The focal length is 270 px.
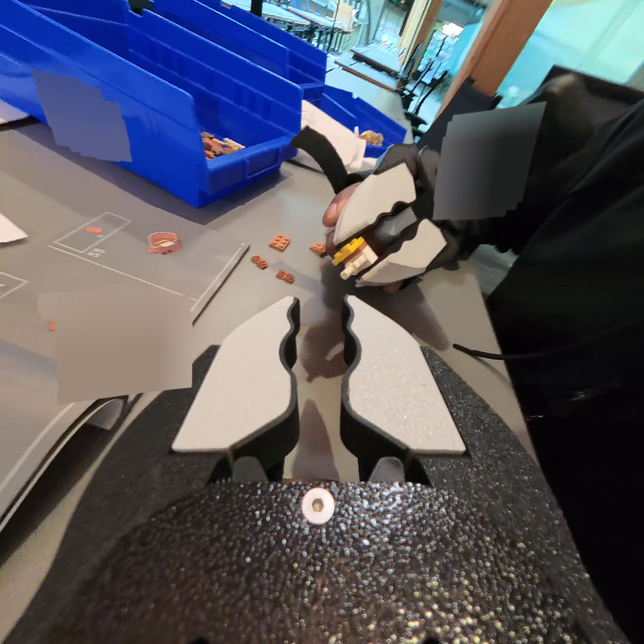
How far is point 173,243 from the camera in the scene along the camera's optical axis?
0.806ft

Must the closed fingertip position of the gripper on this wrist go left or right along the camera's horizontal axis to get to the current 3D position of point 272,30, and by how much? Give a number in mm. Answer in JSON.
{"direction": "left", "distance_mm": 111}

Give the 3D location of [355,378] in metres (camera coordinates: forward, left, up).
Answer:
(0.081, -0.010, -0.017)

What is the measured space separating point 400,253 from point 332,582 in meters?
0.16

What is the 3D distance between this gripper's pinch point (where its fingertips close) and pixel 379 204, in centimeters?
7.6

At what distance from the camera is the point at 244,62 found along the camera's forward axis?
355 mm

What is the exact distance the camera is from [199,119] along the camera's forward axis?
0.42 m

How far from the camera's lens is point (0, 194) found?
0.22 meters

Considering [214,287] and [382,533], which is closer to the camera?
[382,533]

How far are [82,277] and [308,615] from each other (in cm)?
24.4

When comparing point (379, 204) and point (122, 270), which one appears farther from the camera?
point (122, 270)

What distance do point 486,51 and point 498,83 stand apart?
14.0 cm

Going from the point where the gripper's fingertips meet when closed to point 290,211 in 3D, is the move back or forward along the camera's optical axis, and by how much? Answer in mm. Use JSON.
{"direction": "forward", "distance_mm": 209}

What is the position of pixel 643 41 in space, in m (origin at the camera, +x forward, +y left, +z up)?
(2.629, -3.125, 2.727)

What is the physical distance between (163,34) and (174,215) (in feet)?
1.02

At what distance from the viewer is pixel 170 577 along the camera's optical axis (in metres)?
0.04

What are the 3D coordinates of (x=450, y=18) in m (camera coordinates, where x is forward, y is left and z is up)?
(4.452, -2.125, 4.994)

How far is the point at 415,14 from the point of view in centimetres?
436.3

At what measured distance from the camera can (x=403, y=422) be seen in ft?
0.22

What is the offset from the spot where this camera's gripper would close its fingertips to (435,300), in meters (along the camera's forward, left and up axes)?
(0.182, -0.137, 0.015)

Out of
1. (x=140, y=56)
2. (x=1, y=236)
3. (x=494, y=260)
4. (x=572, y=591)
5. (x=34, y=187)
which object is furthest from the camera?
(x=494, y=260)

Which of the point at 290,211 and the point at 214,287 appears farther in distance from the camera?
the point at 290,211

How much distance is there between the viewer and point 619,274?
0.743 feet

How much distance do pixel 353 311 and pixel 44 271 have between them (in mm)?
222

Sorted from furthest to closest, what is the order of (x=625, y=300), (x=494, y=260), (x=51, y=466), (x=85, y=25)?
(x=494, y=260) > (x=85, y=25) > (x=625, y=300) > (x=51, y=466)

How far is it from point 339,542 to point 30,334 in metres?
0.21

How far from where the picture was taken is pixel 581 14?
314.3cm
